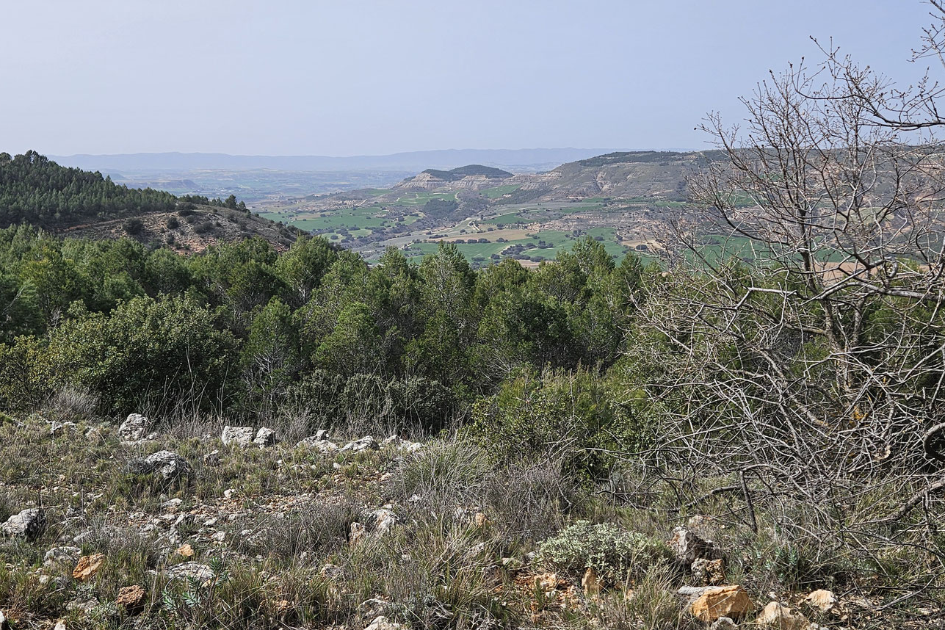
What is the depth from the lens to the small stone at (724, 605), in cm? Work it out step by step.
Edge pixels: (687, 611), (753, 602)
Actual size parallel to the image plane ≈ 38.5 cm
Size in the image = √((753 - 687)² + (611 - 602)²) = 67 px
Focal length ≈ 660 px
Distance = focal length · actual size / size in the image = 660 · 38.5 / 67 = 379.3 cm
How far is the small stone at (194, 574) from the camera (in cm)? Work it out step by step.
Edge pixels: (169, 568), (216, 578)
Actual size parallel to the image plane ≈ 32.6 cm
Size in the image = √((216 - 169)² + (578 - 568)²) = 48 px
Distance = focal length · actual size / size in the image = 660 · 32.6 / 48 = 448.2 cm
